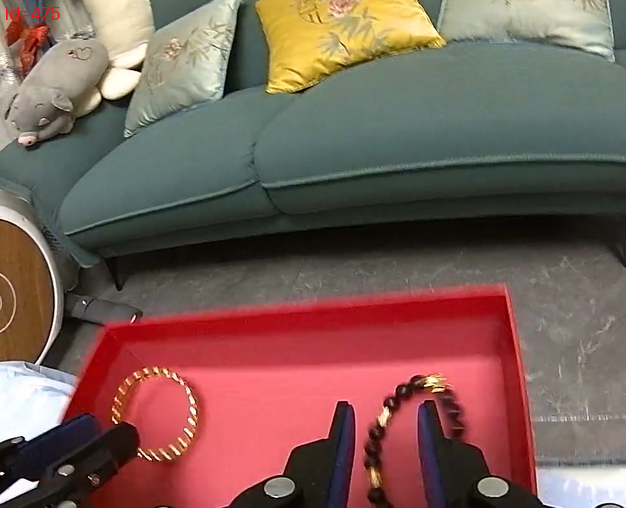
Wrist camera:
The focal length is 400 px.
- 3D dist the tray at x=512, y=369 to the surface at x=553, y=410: 48.0 centimetres
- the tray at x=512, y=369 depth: 14.3 centimetres
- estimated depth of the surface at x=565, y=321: 59.4 centimetres
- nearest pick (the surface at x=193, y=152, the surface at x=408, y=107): the surface at x=408, y=107
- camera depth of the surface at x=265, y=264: 102.9 centimetres
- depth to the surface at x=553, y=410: 48.4 centimetres
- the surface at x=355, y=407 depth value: 18.6 centimetres
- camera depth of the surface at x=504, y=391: 16.1 centimetres
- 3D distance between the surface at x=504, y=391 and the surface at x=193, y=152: 74.8 centimetres
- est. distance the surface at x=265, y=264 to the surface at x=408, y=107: 58.0 centimetres
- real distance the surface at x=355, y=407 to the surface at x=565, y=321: 59.2 centimetres
